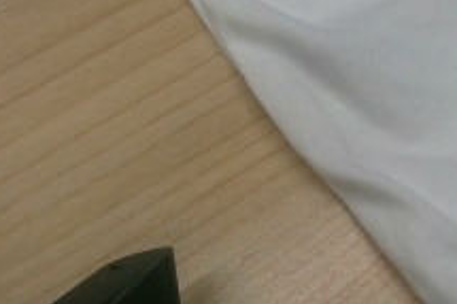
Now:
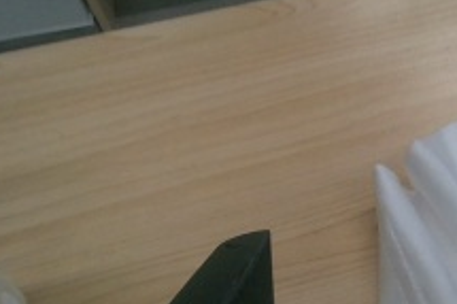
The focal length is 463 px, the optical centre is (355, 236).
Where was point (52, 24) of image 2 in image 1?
out of view
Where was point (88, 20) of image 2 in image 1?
out of view
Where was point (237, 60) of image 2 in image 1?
out of view
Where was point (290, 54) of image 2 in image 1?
out of view
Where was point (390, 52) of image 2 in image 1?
out of view
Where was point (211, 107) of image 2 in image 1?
out of view
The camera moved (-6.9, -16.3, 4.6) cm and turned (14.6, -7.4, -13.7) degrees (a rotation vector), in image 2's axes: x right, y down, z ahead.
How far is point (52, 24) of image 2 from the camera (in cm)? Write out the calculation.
Same point in image 1: out of view, so can't triangulate
Estimated depth: about 112.2 cm
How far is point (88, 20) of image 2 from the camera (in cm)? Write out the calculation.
Same point in image 1: out of view, so can't triangulate
Estimated depth: about 114.8 cm
